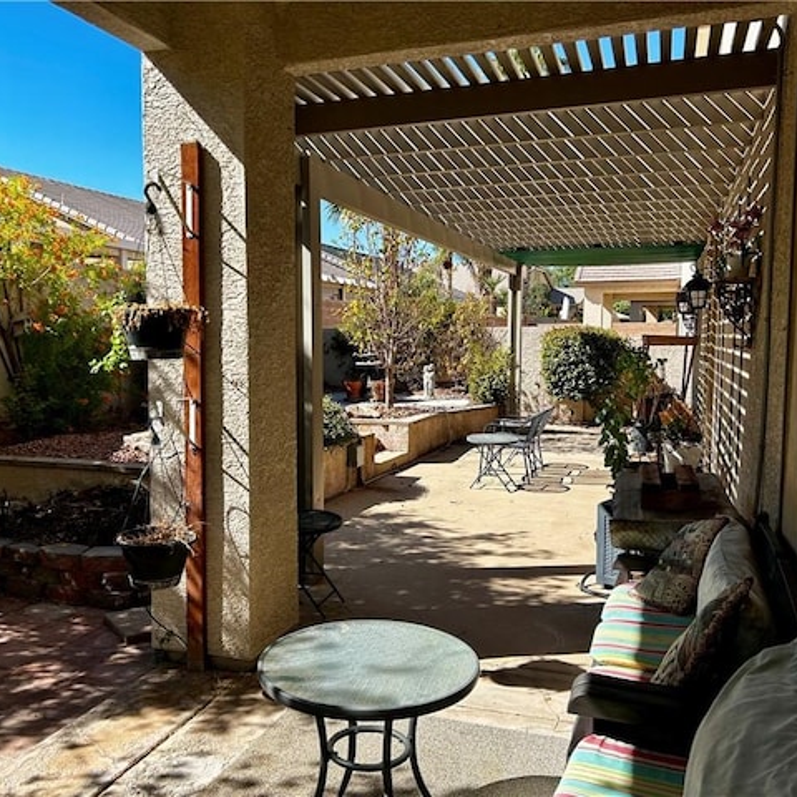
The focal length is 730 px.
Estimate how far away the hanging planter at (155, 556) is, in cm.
322.5
